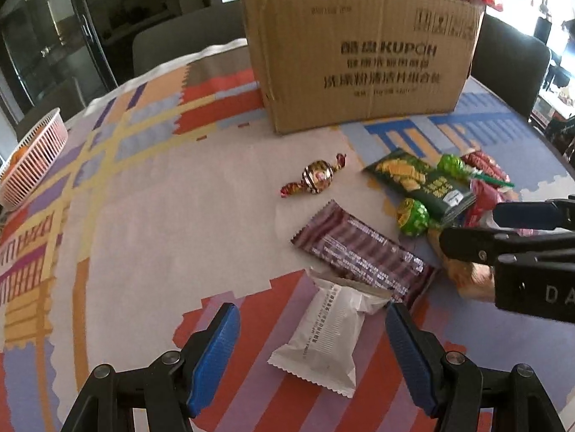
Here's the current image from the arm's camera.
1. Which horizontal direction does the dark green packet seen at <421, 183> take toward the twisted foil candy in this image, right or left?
Left.
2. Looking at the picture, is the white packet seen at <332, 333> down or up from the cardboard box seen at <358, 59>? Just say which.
Down.
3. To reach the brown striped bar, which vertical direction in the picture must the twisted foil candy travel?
Down.
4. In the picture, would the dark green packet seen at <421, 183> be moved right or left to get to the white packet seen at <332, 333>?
Left.
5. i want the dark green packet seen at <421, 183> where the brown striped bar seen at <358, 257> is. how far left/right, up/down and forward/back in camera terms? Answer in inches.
2.1 inches to the left, 2.2 inches down, 0.7 inches back.
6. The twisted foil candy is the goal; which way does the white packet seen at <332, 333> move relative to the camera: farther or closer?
Farther.
